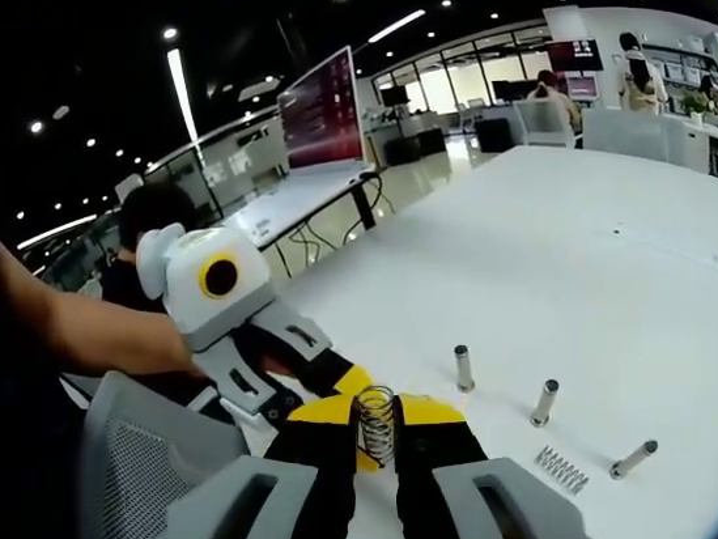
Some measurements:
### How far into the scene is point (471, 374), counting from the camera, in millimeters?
242 millimeters

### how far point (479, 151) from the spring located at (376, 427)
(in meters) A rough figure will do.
4.79 meters

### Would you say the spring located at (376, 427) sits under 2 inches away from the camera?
No

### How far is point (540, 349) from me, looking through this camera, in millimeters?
228 millimeters

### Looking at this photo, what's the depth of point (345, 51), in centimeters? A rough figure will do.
39 centimeters

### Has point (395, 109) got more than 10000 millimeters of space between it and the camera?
No

